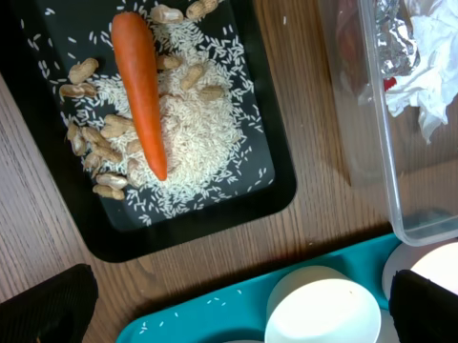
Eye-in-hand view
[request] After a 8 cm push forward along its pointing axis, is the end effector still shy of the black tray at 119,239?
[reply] yes
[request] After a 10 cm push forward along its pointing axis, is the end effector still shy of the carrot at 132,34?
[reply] yes
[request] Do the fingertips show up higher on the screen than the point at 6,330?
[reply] Yes.
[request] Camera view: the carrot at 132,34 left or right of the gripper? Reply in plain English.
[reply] In the photo, the carrot at 132,34 is found to the left of the gripper.
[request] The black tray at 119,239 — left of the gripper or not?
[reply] yes
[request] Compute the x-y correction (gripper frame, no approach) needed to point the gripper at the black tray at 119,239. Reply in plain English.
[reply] To line the gripper up with the black tray at 119,239 in its own frame, it should move 11.7 cm left and 11.2 cm down.
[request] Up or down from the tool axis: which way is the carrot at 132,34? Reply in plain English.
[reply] In the end effector's frame, pointing straight at the carrot at 132,34 requires the gripper to move up.
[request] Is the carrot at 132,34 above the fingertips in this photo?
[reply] Yes.
